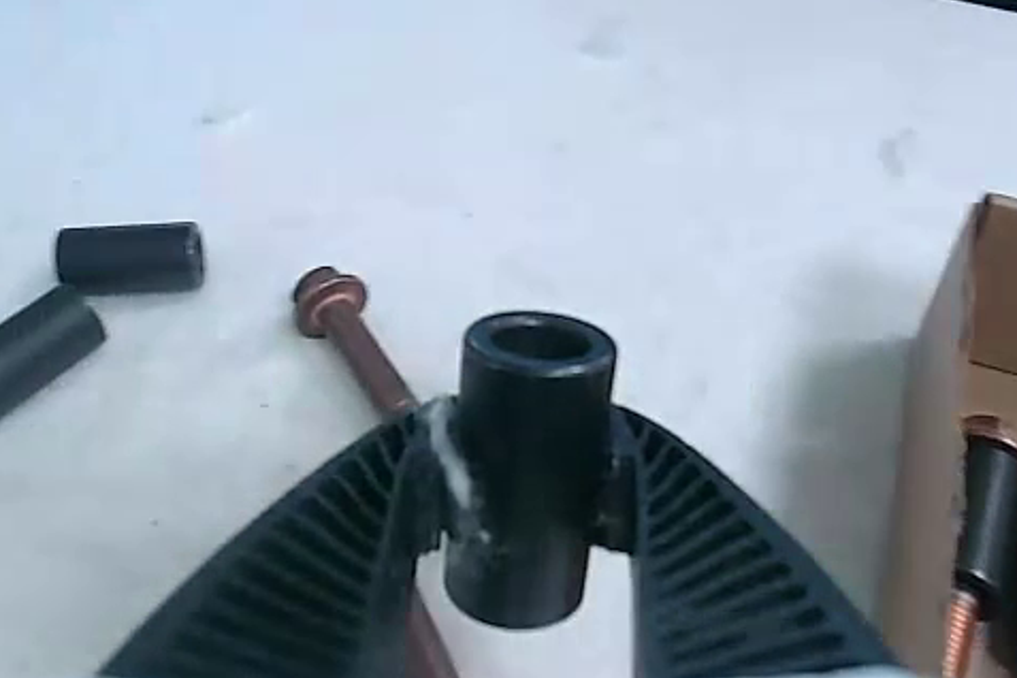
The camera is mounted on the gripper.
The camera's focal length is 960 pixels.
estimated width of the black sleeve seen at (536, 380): 2.1 cm
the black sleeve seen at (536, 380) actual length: 4.2 cm
